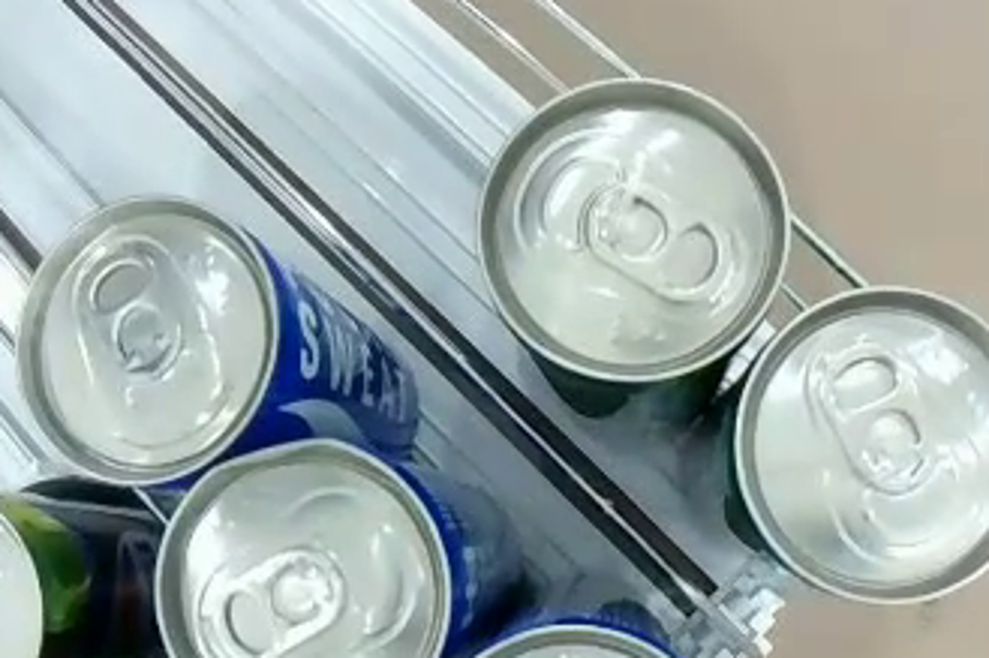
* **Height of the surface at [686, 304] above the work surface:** 14 centimeters
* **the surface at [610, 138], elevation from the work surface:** 14 centimeters
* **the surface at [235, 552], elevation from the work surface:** 14 centimeters
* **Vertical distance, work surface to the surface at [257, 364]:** 14 centimeters
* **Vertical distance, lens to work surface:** 32 centimeters
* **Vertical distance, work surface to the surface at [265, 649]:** 14 centimeters
